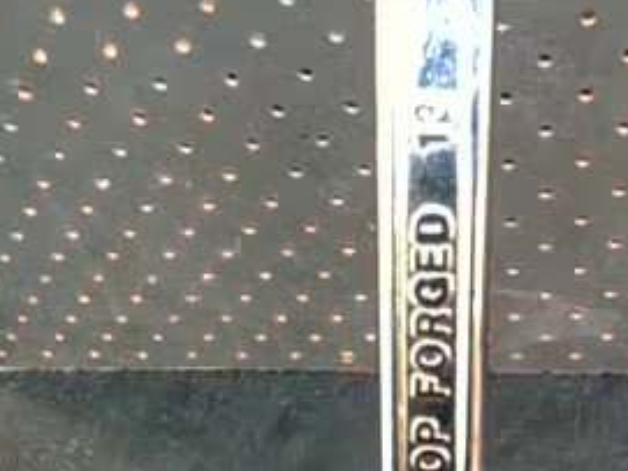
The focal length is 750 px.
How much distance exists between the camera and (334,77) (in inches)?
10.56

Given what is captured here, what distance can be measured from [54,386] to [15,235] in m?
0.100

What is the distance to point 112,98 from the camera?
296 millimetres

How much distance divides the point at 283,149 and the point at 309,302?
0.084m

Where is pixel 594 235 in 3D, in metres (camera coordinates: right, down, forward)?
(0.111, 0.000, 0.288)

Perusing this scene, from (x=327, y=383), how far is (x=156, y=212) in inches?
4.71

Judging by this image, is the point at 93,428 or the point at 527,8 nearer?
the point at 527,8

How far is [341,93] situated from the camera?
0.272 meters

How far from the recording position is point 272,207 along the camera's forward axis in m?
0.314

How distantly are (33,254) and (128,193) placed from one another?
6.9cm

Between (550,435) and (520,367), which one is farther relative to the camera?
(520,367)

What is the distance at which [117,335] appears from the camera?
1.292ft

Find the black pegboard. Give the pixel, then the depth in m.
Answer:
(33, 114), 0.310 m

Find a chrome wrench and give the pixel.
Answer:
(436, 230)

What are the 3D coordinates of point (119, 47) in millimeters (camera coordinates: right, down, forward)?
(-67, -65, 281)

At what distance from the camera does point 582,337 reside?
1.075ft

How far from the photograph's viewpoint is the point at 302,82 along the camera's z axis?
273mm

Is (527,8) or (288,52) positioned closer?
(527,8)

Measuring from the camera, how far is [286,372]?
38.7cm
